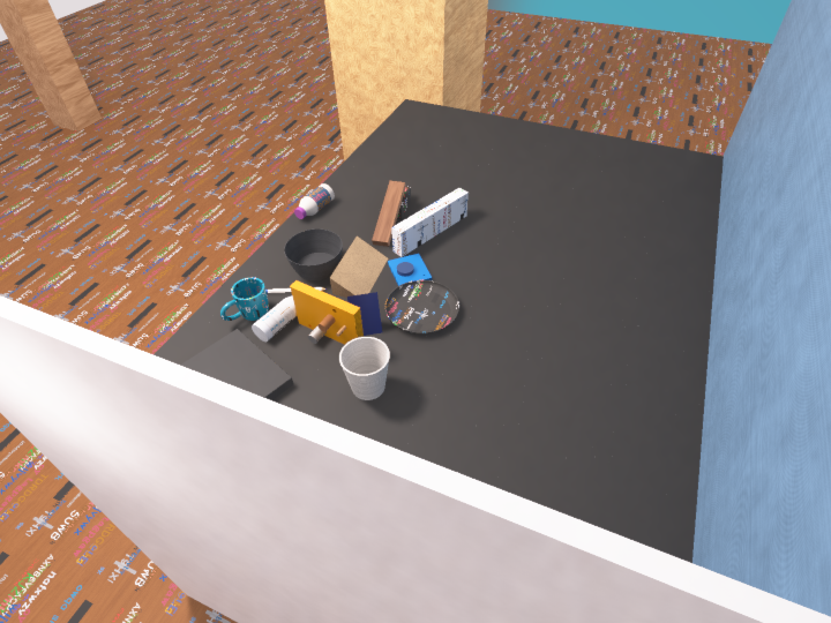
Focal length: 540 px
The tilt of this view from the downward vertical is 44 deg.
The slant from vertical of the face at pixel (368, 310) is 22 deg.
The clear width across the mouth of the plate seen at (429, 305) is 15.7 centimetres.
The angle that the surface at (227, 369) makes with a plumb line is 90 deg.
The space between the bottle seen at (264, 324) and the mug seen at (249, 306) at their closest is 2.1 centimetres.
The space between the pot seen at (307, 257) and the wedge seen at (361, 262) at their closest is 0.9 centimetres.
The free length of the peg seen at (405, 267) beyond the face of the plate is 1.1 centimetres.
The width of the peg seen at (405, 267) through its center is 4.0 centimetres.
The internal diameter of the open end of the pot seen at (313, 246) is 13.1 centimetres.
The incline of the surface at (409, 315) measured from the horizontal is 0 deg.
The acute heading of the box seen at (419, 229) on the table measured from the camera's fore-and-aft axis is 47 deg.
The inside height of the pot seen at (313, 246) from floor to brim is 5.9 centimetres.
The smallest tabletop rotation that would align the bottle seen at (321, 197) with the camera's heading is 33 deg.
